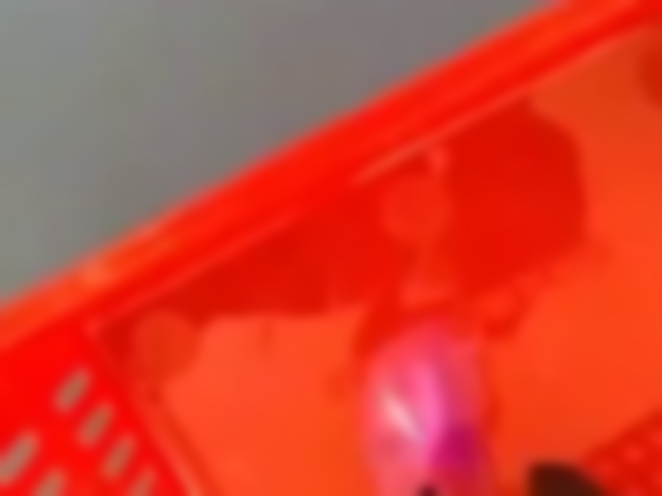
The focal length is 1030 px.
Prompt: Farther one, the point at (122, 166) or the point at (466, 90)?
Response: The point at (122, 166) sits farther back.

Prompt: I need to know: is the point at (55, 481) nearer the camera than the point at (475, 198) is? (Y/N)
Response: Y

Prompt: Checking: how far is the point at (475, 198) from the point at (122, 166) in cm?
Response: Around 6.2 cm, point to point.

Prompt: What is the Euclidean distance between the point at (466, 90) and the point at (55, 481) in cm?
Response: Around 8.6 cm, point to point.

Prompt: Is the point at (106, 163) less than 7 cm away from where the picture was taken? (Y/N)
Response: N

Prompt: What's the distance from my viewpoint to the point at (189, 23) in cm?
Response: It's 17.8 cm away.

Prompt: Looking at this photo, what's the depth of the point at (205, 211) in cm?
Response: It's about 12.4 cm away.

